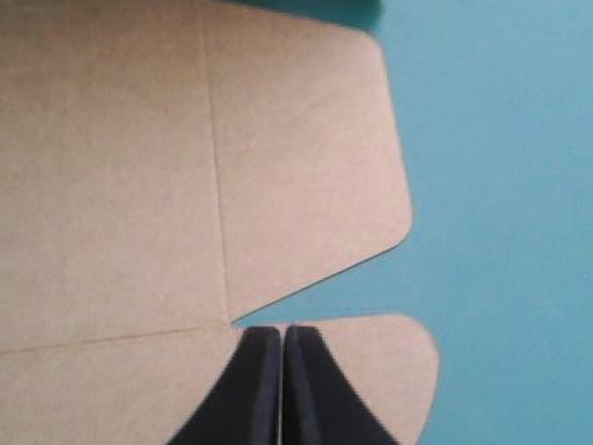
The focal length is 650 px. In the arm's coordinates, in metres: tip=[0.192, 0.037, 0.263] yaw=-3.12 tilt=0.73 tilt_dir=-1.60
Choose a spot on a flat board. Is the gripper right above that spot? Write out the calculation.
Flat board: at (52, 178)
Where the gripper would land: (255, 416)
Offset right in the picture ≈ -0.099 m
Offset up in the picture ≈ 0.103 m
Picture right, in the arm's axes = (cos(yaw), sin(yaw)) = (cos(-3.12), sin(-3.12)) = (-1.000, -0.022)
Picture up, in the arm's axes = (-sin(yaw), cos(yaw)) = (0.022, -1.000)
Move = offset right · picture right + offset up · picture up = -0.099 · (-1.000, -0.022) + 0.103 · (0.022, -1.000) = (0.101, -0.101) m
Target = tip + move = (0.192, 0.037) + (0.101, -0.101) = (0.293, -0.064) m
Distance to move = √(0.101² + (-0.101)²) = 0.143 m
Lined up (within 0.02 m)? 0.143 ≥ 0.02, so no
